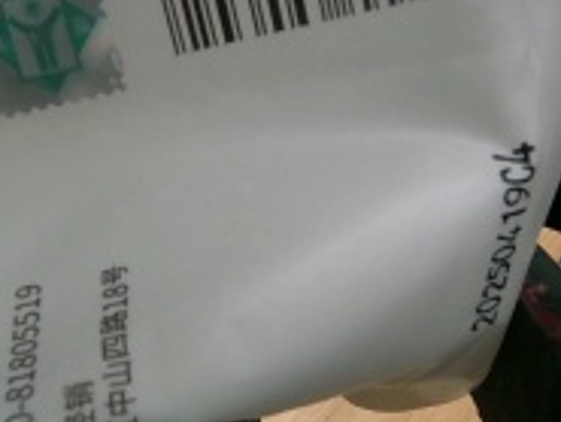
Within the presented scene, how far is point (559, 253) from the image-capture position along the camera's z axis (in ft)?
1.182

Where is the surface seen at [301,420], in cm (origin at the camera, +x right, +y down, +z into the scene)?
(0.8, 8.0, 24.9)

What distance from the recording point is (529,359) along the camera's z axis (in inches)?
2.95

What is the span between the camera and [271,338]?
62 millimetres

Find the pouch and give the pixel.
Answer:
[113,183]

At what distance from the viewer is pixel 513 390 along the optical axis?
0.079 meters

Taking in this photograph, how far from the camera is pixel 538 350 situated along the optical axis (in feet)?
0.237

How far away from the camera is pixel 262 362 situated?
0.062 m

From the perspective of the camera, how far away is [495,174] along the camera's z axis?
0.210ft

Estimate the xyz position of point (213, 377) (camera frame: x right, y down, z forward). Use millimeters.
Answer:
(-6, 16, 61)

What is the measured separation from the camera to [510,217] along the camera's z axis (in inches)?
2.55
